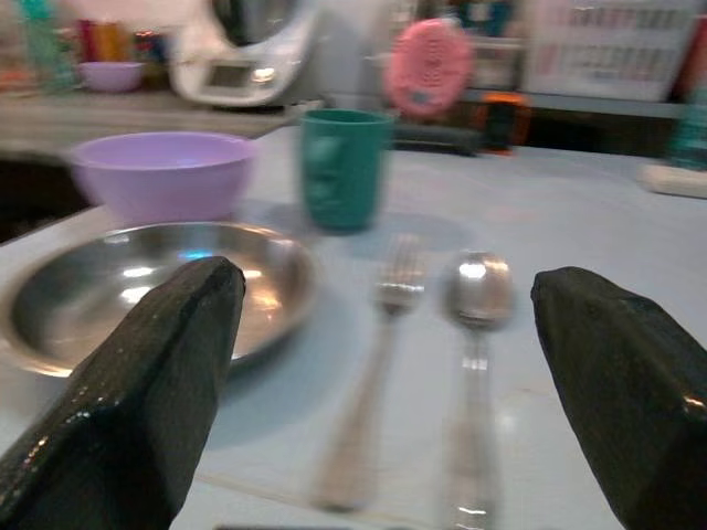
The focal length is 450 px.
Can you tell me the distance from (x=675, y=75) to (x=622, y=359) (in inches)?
32.35

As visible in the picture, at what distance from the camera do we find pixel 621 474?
0.227 ft

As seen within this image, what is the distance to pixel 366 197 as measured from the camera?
36.5 centimetres

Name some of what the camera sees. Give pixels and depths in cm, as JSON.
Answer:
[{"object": "metal fork", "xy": [376, 366], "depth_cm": 23.2}, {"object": "metal spoon", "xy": [475, 332], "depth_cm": 26.2}]

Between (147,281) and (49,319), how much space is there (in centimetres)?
6.0

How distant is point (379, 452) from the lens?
0.18 metres

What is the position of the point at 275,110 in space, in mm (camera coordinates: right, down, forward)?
(-158, -306, 920)

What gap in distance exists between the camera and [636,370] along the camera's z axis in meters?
0.07

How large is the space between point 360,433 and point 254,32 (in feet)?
2.97

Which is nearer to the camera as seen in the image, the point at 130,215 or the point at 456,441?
the point at 456,441

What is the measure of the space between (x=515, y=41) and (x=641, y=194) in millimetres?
339

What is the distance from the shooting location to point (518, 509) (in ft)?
0.53

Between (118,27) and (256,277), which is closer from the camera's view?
(256,277)

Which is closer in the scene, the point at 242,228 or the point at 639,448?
the point at 639,448

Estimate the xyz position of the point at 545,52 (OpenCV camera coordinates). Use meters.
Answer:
(0.302, -0.325, 0.699)

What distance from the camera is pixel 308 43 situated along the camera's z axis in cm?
89.3

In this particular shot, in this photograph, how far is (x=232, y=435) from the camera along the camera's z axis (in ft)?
0.61

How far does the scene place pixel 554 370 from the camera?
0.09m
